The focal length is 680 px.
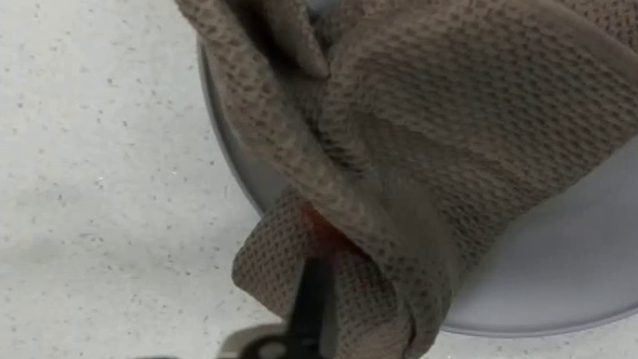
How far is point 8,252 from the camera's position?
38.9 cm

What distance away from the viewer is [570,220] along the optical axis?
0.307 m

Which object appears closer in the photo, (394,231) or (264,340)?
(264,340)

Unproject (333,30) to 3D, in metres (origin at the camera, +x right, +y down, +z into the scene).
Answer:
(0.007, -0.062, 0.288)

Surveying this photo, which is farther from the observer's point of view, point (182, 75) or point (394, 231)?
point (182, 75)

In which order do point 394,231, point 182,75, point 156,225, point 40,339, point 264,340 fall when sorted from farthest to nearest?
point 40,339, point 156,225, point 182,75, point 394,231, point 264,340

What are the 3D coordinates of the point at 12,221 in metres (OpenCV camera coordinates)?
(-0.162, 0.023, 0.381)

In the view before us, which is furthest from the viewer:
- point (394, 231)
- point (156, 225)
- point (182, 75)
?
point (156, 225)

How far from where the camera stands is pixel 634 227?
0.987 ft

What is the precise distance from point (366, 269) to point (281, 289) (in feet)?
0.172

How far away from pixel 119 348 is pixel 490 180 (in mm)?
239

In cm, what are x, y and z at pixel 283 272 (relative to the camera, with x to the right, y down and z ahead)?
(-1.5, 4.1, 29.6)

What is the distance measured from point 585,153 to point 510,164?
3.0 cm

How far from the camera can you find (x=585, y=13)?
269 mm

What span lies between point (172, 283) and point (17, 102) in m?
0.117

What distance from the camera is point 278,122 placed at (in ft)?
0.756

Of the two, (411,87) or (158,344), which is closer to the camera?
(411,87)

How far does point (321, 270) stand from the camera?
14.8 centimetres

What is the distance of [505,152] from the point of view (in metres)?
0.275

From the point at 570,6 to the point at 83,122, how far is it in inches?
9.19

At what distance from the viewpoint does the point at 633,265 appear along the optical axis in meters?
0.307

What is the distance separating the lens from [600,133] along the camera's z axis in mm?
261

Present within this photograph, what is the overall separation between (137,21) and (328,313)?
8.92 inches
